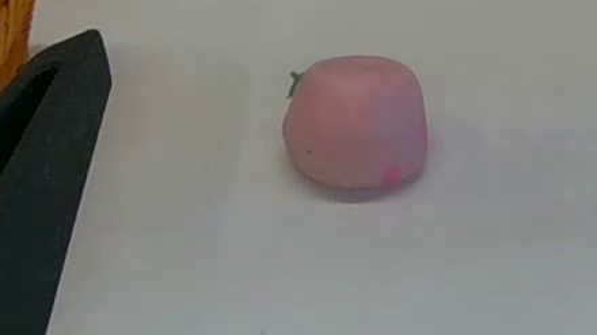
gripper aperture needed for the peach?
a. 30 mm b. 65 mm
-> b.
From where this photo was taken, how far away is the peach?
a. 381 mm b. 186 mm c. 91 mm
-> a.
